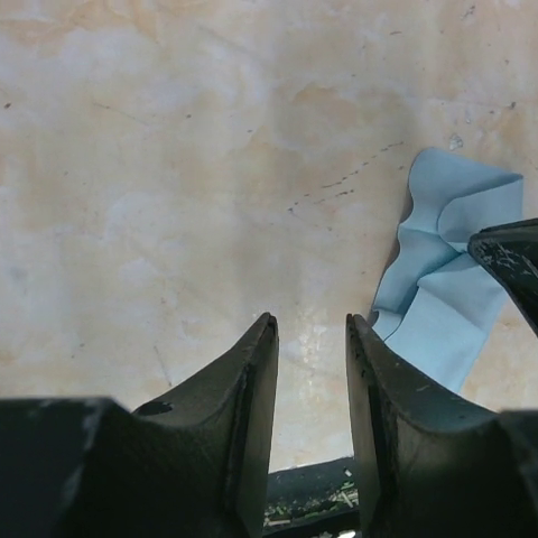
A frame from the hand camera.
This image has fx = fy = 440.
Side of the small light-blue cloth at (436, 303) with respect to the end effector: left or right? That's right.
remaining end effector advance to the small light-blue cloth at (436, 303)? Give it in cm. 5.4cm from the fingertips.
